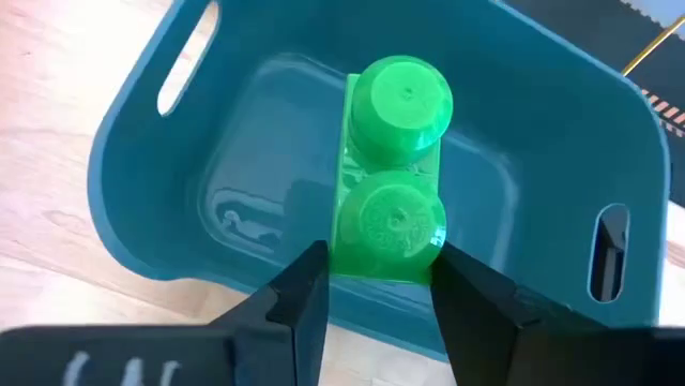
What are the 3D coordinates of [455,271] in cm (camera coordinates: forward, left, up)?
(8.2, -2.6, -1.8)

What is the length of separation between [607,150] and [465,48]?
84 millimetres

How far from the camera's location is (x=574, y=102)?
165 mm

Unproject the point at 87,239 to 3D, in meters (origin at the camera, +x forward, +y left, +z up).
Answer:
(0.153, 0.115, -0.020)

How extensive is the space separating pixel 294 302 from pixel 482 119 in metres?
0.17

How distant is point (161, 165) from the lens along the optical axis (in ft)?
0.43

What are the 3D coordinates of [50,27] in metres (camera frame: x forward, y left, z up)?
(0.167, 0.143, 0.081)

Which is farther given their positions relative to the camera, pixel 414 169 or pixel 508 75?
pixel 508 75

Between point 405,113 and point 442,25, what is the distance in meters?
0.09

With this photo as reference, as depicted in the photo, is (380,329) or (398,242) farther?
(380,329)

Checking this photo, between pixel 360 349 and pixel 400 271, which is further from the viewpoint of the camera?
pixel 360 349

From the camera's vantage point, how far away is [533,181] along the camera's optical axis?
0.643ft

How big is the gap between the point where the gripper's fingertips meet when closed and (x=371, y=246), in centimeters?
2.3

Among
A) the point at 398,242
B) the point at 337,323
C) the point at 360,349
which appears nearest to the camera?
the point at 398,242

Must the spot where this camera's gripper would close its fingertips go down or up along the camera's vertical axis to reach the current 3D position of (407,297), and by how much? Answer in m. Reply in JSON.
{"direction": "down", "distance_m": 0.037}

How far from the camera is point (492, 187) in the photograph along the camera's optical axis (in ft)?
0.68

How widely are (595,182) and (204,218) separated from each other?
0.627 ft

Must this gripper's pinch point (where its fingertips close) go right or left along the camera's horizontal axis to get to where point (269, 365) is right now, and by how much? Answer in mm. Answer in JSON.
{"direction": "left", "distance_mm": 21}

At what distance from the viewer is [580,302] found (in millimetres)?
153

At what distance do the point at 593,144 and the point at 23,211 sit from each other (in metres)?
0.26

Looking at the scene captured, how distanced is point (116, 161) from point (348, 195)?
66 millimetres

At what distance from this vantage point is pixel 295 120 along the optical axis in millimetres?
189

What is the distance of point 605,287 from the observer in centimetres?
15.2

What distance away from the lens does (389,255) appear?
0.09 metres

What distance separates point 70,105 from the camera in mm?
162

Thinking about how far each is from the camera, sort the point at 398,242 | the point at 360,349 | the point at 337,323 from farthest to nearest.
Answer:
the point at 360,349 > the point at 337,323 > the point at 398,242

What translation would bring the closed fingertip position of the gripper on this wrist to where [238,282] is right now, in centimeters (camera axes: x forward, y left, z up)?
(0.8, 4.7, -1.1)
